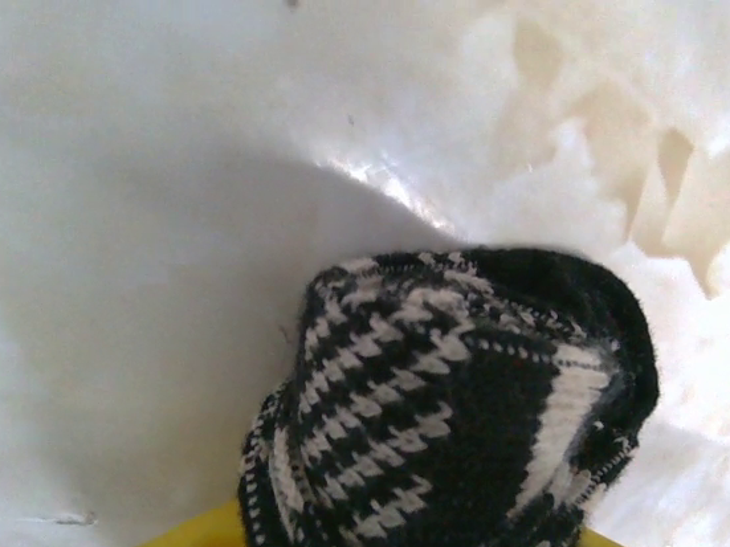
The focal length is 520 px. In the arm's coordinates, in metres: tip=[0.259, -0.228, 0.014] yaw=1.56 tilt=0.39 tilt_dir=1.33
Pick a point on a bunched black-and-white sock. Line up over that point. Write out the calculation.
Bunched black-and-white sock: at (451, 411)
Going straight down, the gripper lands at: (376, 490)
Offset right in the image ≈ -0.002 m
Offset up in the image ≈ 0.043 m
Image right, in the arm's axes = (cos(yaw), sin(yaw)) = (cos(1.56), sin(1.56)) = (0.011, 1.000)
Image up, in the arm's axes = (-sin(yaw), cos(yaw)) = (-1.000, 0.011)
Move = offset right × image right + offset up × image up = -0.002 × (0.011, 1.000) + 0.043 × (-1.000, 0.011) = (-0.043, -0.002) m
Goal = tip + move = (0.259, -0.228) + (-0.043, -0.002) = (0.216, -0.230) m
Length of the move = √((-0.043)² + (-0.002)²) = 0.043 m
Already lined up (within 0.02 m)? 0.043 ≥ 0.02, so no
